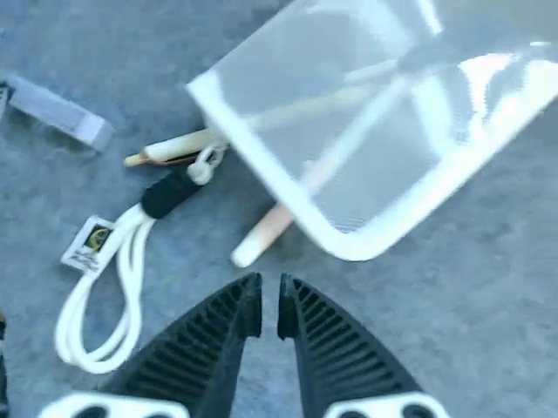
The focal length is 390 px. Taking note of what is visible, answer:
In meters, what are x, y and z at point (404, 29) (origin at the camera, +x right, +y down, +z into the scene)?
(0.067, -0.105, 0.230)

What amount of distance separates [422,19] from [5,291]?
0.914 feet

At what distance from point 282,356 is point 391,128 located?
0.454 ft

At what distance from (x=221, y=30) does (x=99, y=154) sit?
10.0 cm

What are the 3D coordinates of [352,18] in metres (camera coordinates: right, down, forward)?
(0.037, -0.112, 0.231)

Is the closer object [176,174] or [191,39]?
[176,174]

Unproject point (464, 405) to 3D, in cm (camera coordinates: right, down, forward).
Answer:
(9.0, 10.1, 20.4)

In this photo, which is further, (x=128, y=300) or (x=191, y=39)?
(x=191, y=39)

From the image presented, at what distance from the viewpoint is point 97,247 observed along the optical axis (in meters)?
0.20

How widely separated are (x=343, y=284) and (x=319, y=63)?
4.97 inches

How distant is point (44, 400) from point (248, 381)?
10.7 centimetres

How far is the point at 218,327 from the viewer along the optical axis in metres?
0.10

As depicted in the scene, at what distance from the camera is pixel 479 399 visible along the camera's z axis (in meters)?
0.20

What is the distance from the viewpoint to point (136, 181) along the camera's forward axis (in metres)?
0.22

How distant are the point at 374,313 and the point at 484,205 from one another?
8.4 centimetres

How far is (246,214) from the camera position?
215 mm

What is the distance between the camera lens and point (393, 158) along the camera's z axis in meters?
0.22

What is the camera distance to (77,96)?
0.739ft

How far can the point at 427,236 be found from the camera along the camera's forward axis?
213mm

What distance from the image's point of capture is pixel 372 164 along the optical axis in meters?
0.22
